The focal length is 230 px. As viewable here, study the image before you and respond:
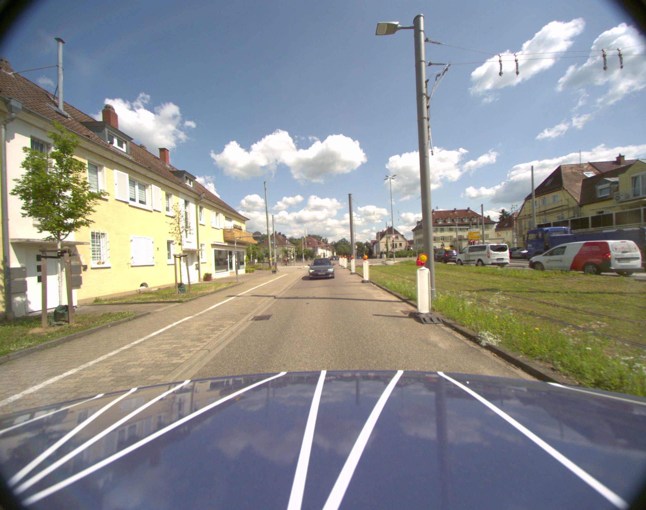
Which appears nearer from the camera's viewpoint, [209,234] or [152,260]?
[152,260]

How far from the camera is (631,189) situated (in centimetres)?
2231

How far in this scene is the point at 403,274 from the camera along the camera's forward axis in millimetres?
18216

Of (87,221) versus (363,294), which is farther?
(363,294)

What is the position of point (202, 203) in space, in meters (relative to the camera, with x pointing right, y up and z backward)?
(-9.28, 4.12, -17.30)

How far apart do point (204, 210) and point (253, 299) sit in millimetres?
11765

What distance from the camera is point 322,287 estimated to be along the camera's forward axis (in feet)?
40.5

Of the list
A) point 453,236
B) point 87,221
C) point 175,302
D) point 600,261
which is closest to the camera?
point 87,221

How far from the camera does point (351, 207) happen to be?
86.3 ft

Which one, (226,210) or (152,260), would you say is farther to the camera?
(226,210)

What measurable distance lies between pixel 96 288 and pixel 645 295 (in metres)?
19.8

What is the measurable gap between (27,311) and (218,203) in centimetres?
1598

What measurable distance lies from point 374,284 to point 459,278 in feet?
20.4

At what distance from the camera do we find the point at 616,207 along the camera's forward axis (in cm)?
2139

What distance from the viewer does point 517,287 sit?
10.3 metres

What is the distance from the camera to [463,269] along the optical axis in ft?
60.7

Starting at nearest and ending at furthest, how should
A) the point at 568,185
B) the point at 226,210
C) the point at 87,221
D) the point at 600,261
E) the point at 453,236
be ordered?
the point at 87,221 < the point at 600,261 < the point at 226,210 < the point at 568,185 < the point at 453,236

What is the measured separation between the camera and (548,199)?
31.4m

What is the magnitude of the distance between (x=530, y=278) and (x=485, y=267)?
760 centimetres

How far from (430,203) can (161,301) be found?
34.0 feet

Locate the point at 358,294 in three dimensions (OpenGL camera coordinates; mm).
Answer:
(1426, -1560, -9471)

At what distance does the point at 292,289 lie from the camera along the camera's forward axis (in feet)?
39.7

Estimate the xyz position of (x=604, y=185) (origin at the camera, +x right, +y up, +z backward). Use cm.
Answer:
(3070, 791, -2483)
